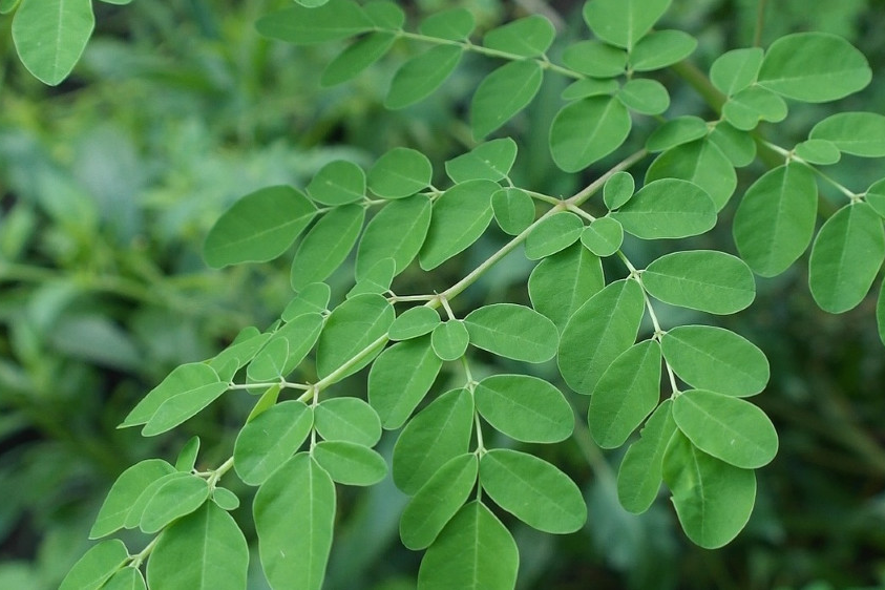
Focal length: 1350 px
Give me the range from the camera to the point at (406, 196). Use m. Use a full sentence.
The distance between the lens and the point at (406, 196) is 0.220m.
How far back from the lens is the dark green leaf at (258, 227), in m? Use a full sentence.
The dark green leaf at (258, 227) lies at roughly 0.231m from the camera.
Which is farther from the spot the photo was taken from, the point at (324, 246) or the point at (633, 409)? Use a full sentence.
Measured from the camera, the farther of the point at (324, 246) and the point at (633, 409) is the point at (324, 246).
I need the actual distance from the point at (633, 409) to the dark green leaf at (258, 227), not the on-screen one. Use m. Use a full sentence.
Going straight from the point at (633, 409) to the dark green leaf at (258, 227) covers 0.077m.
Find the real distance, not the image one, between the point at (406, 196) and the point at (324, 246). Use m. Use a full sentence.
The Euclidean distance from the point at (406, 196) to the point at (324, 246) measures 0.019m.
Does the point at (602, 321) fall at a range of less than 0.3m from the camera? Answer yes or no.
Yes
